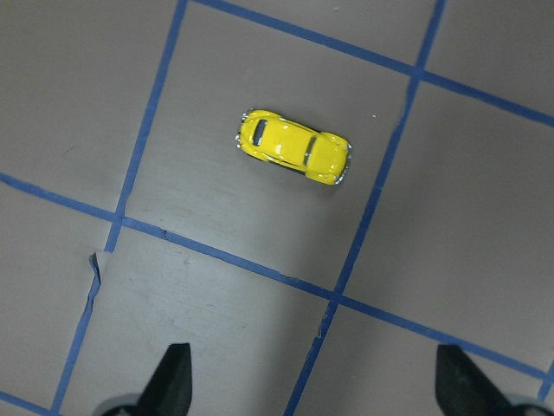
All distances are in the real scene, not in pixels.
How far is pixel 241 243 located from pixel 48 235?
201 mm

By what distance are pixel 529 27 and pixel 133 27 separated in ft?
1.24

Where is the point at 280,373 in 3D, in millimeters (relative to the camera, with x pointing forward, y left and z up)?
(423, 1, -175)

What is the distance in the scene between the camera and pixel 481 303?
0.41m

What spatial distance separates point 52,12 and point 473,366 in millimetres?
456

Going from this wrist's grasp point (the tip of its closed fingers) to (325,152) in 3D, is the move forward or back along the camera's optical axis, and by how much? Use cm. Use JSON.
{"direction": "forward", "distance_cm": 20.4}

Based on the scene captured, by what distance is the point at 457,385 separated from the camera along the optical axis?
0.13 metres

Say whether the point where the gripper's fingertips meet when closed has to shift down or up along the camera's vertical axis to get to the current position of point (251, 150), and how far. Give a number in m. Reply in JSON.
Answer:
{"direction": "up", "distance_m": 0.112}

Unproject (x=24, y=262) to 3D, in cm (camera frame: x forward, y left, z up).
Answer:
(42.0, 26.9, -5.8)

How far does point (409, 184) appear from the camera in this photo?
15.59 inches

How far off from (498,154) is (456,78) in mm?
84

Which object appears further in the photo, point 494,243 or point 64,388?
point 64,388

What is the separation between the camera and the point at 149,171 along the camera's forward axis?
15.91 inches

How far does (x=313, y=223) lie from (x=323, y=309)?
9.1 cm

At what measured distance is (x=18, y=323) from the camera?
1.404ft

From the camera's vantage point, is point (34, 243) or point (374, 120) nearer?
point (374, 120)

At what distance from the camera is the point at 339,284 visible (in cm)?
41.0

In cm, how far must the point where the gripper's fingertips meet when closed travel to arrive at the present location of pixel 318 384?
29.4

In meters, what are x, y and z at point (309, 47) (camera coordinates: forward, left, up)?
(0.385, -0.028, 0.154)

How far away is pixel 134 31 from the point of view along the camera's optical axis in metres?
0.39

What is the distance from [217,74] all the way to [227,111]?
3.7 centimetres

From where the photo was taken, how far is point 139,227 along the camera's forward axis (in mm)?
411

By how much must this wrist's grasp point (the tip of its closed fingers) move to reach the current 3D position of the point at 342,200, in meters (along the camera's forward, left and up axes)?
(0.240, -0.050, 0.065)

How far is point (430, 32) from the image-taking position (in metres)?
0.38
